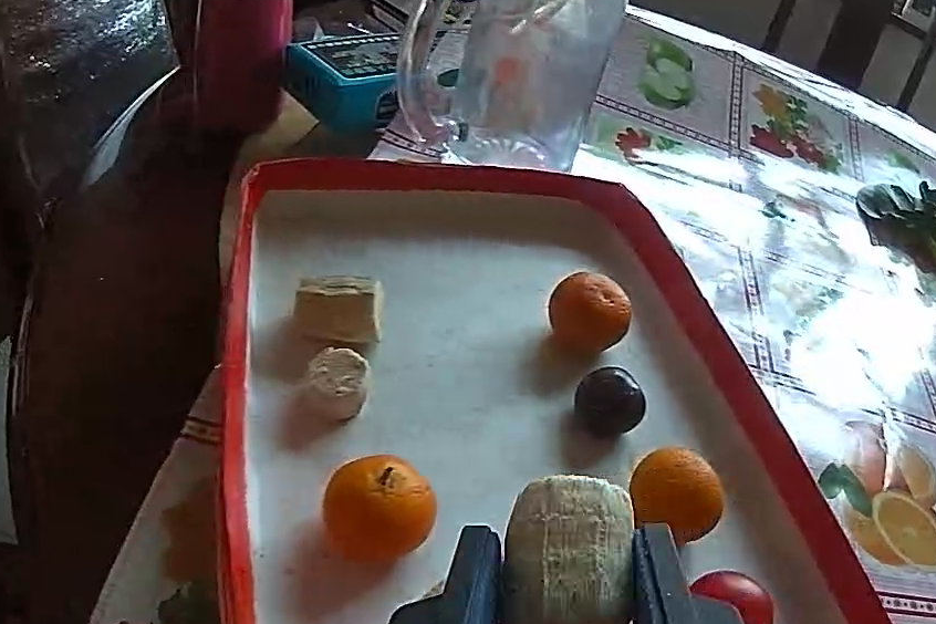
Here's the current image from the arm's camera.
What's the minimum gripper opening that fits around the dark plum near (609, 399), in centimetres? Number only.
2.8
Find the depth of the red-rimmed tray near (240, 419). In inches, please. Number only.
8.4
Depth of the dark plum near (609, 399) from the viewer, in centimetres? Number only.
26.5
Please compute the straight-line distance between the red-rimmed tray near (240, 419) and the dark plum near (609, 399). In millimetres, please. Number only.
137
